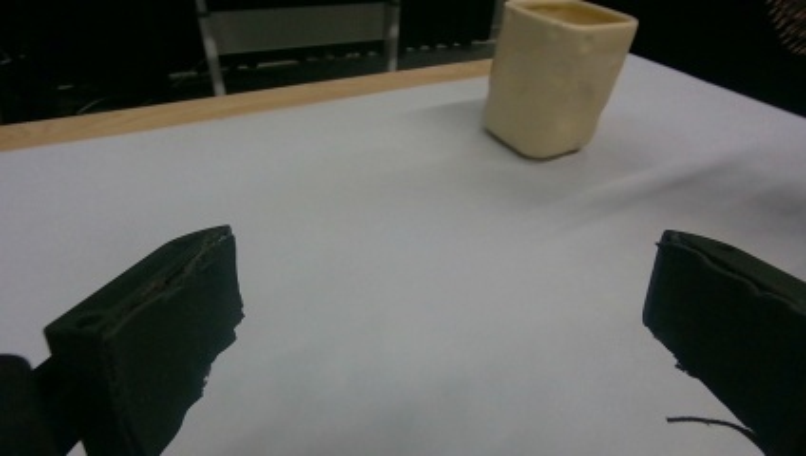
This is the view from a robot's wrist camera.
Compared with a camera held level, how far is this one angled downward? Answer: 40 degrees
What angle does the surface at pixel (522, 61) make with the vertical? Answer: 1 degree
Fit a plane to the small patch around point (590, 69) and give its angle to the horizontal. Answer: 89 degrees
